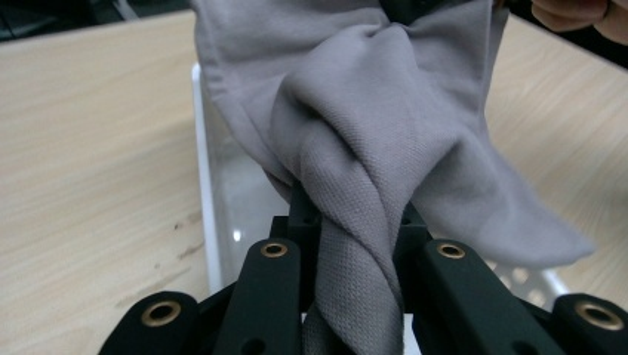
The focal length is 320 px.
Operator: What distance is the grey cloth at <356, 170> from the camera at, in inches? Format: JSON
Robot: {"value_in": 3.0}
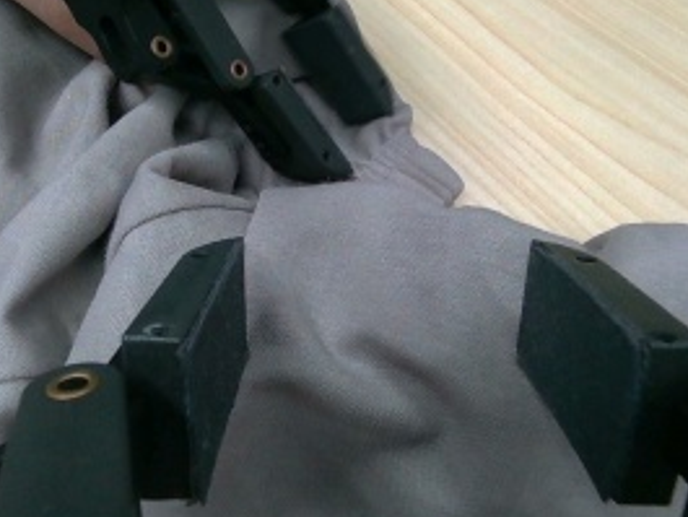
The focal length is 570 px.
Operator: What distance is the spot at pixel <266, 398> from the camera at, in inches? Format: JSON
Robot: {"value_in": 5.1}
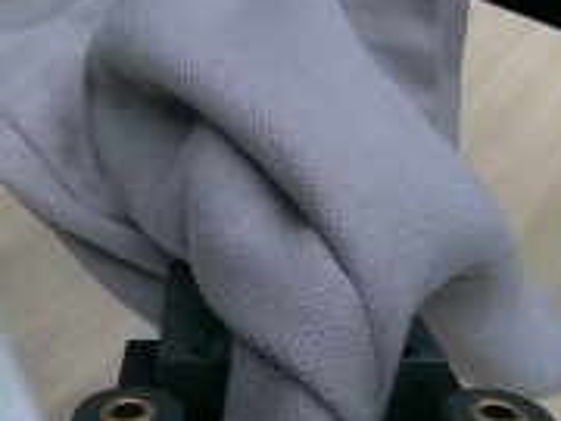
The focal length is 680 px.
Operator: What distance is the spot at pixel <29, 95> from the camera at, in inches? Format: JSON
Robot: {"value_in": 5.0}
